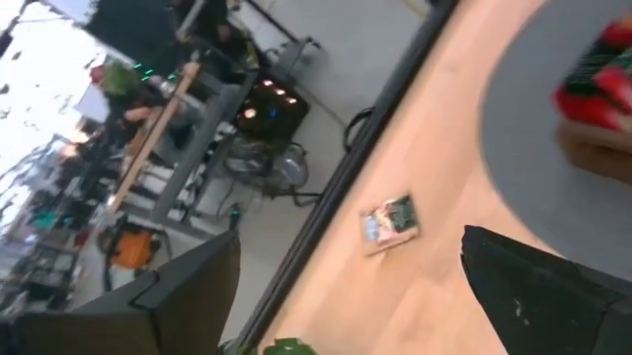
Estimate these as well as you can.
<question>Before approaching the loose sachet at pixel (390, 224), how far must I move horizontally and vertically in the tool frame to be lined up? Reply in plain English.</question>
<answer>Go 76 millimeters right and 125 millimeters down.</answer>
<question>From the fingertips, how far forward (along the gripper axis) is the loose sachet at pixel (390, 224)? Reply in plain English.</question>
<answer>It's 248 millimeters.</answer>
